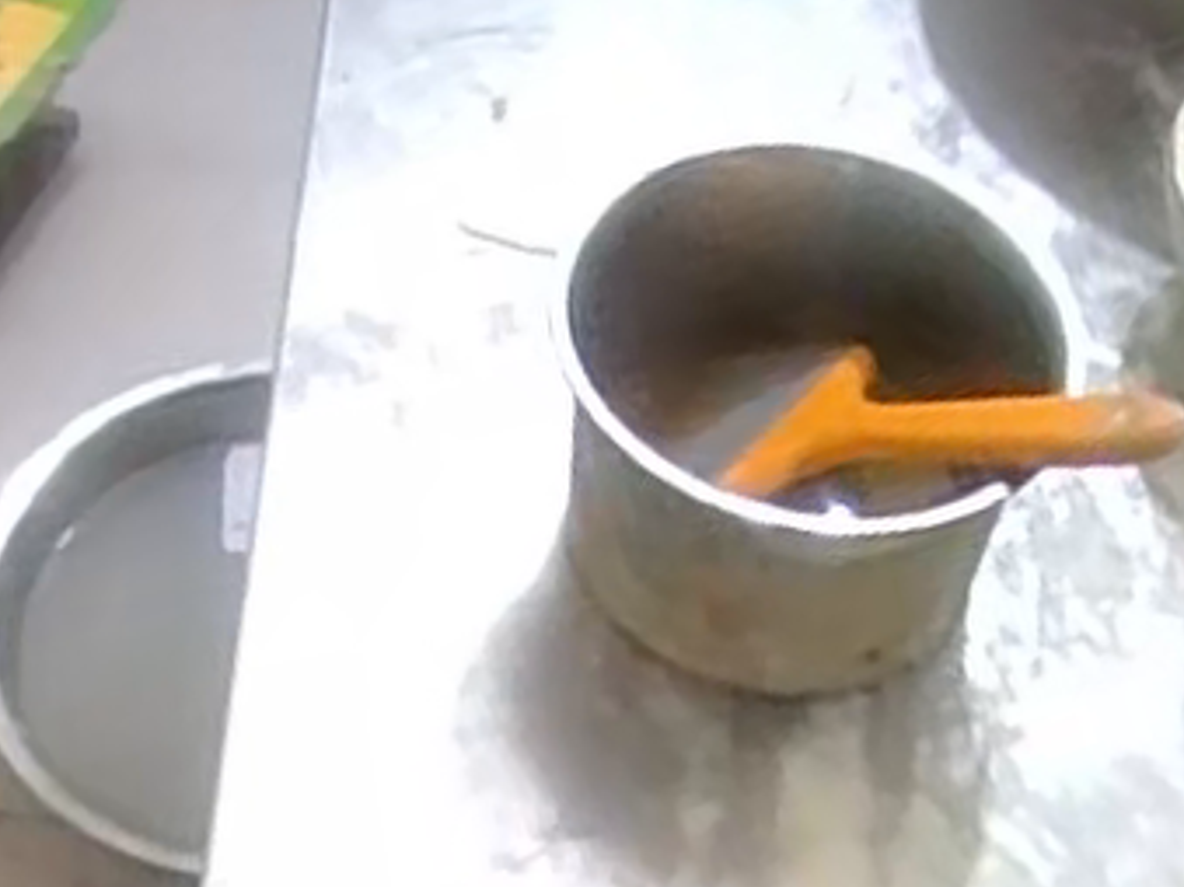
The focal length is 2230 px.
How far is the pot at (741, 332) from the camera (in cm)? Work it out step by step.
Opposite edges: (816, 145), (816, 697)
True size ≈ 14.8 cm
Apparent size = 697 - 145 = 552 px
Depth = focal length × true size / apparent size = 2230 × 14.8 / 552 = 59.8 cm
